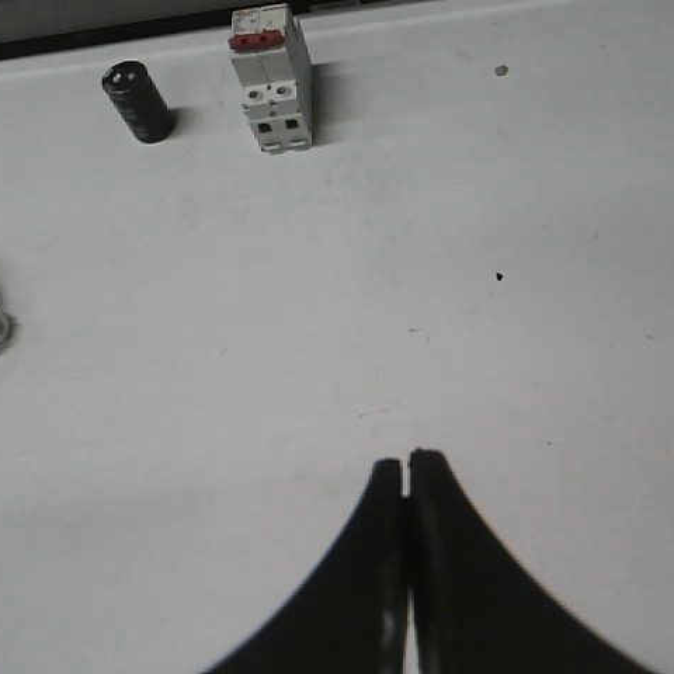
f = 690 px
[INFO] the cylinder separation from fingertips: 41.7 cm
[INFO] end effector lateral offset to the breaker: 8.5 cm left
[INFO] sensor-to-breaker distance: 41.5 cm
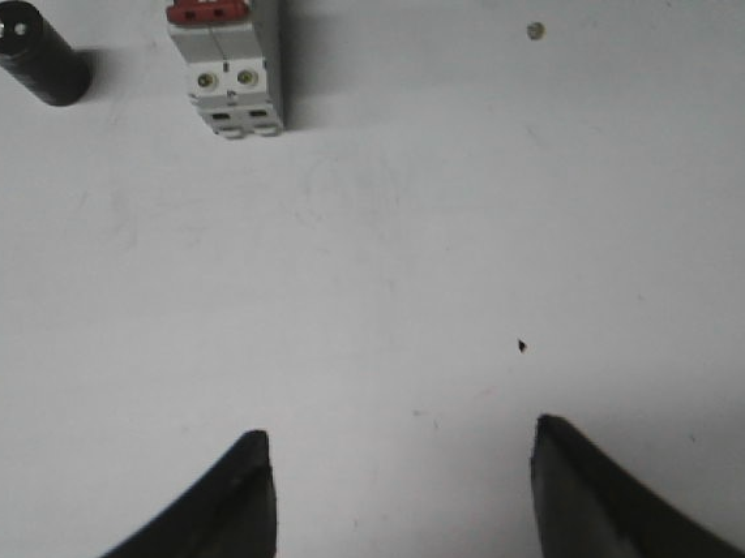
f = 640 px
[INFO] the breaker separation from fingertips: 22.5 cm
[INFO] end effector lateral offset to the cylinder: 17.3 cm left
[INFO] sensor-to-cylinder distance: 28.9 cm
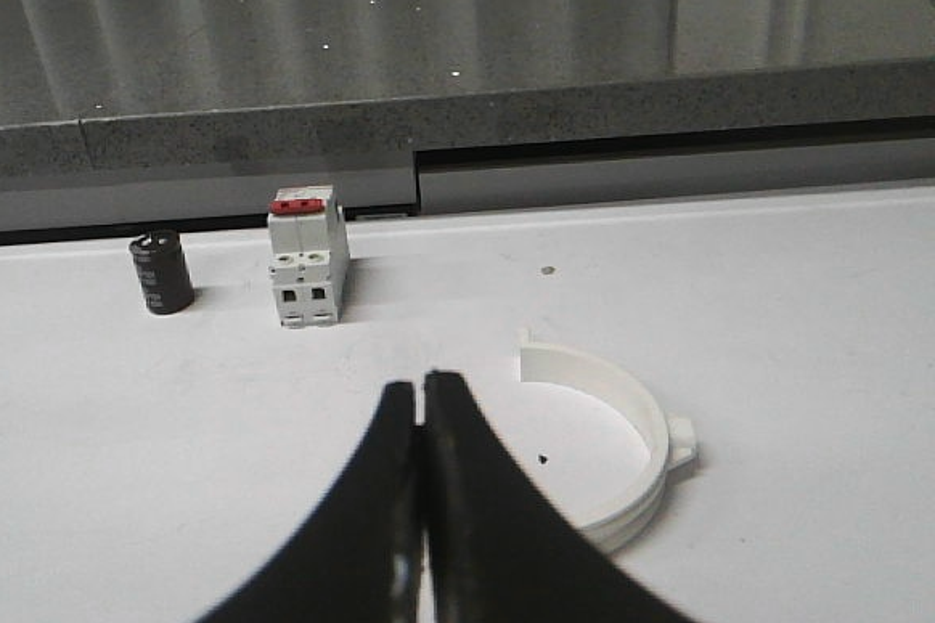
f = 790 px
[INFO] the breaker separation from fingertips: 35.4 cm
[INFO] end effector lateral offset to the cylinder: 16.4 cm left
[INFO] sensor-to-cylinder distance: 48.7 cm
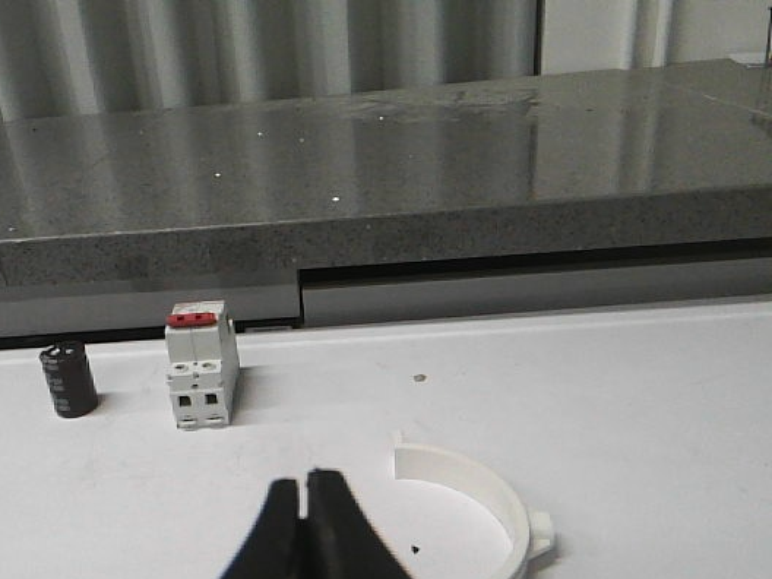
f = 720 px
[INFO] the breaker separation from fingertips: 35.4 cm
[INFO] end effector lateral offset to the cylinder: 16.4 cm left
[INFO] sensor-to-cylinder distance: 48.7 cm
